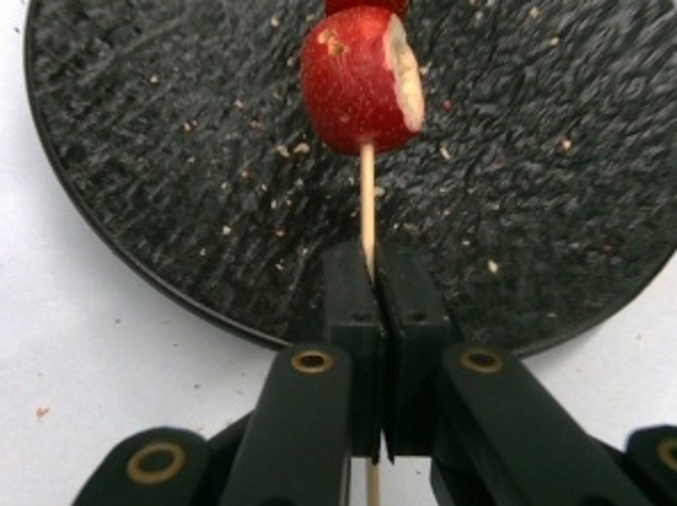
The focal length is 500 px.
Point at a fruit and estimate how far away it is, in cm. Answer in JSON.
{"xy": [359, 64], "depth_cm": 9.2}
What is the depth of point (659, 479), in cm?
5.3
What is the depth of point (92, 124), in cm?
13.2
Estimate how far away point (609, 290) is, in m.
0.13
